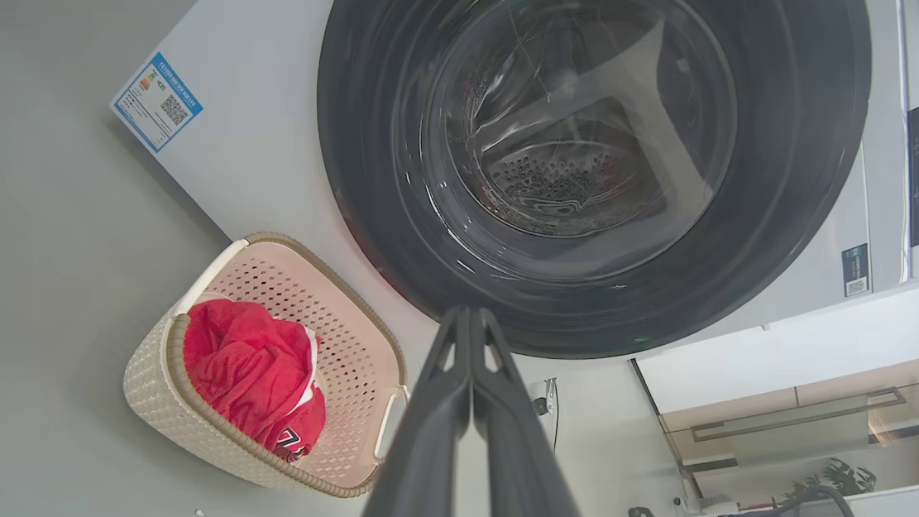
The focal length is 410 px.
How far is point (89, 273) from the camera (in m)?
0.377
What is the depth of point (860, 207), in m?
0.344
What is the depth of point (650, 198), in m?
0.396
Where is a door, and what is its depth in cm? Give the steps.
Position in the image: (794, 165)
Edge pixels: (323, 158), (854, 158)
Span in the image = 854 - 323 = 531 px
Physical span: about 43.3 cm
Depth = focal length * physical span / span in the image = 410 * 43.3 / 531 = 33.4 cm
